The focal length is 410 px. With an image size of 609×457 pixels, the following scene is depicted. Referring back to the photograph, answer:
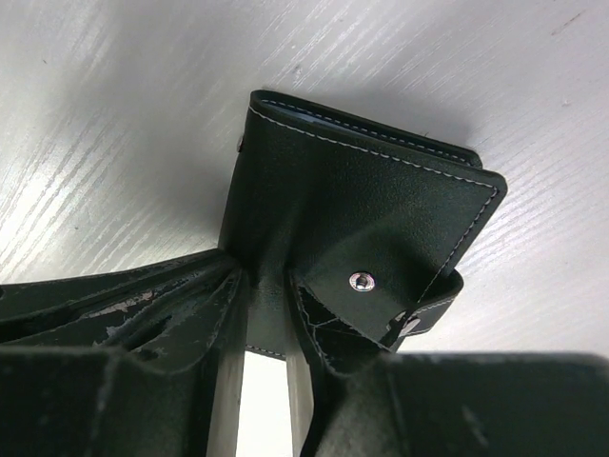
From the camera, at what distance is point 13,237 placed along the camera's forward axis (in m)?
0.17

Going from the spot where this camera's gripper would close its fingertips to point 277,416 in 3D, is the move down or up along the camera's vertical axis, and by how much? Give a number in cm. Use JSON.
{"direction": "down", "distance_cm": 8.8}

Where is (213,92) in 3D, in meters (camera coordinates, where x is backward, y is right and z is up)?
(-0.127, -0.029, 0.043)

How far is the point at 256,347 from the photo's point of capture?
17.5cm

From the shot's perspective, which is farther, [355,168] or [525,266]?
[525,266]

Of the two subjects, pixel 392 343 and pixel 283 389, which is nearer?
pixel 392 343

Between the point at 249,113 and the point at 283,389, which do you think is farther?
the point at 283,389

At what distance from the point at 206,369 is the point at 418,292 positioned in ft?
0.33

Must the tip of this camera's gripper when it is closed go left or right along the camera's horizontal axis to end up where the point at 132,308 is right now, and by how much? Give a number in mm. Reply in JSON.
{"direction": "left", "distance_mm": 32}

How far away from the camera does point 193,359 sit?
70 millimetres

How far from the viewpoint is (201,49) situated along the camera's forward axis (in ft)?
0.39

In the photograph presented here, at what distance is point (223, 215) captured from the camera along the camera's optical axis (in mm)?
154

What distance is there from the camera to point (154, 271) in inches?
4.90

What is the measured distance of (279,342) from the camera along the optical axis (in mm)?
171

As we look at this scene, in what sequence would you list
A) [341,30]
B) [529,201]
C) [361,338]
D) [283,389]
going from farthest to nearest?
[283,389], [529,201], [341,30], [361,338]

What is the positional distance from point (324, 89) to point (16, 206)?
5.21 inches

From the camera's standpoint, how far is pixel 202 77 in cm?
12.4

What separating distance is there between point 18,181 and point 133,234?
49mm

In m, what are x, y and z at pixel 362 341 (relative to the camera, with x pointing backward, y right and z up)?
(-0.084, 0.011, -0.023)

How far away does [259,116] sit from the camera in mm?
120

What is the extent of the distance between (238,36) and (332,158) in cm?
4.4

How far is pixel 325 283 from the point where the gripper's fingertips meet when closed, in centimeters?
2.3

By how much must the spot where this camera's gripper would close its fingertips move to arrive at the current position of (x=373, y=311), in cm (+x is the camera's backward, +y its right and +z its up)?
(-0.5, 4.1, -1.3)

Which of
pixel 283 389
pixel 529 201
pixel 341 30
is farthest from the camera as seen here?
pixel 283 389

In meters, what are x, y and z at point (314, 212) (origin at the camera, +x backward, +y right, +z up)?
(-0.134, 0.003, 0.005)

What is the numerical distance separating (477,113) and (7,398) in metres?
0.13

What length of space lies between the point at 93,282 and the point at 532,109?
13.6 cm
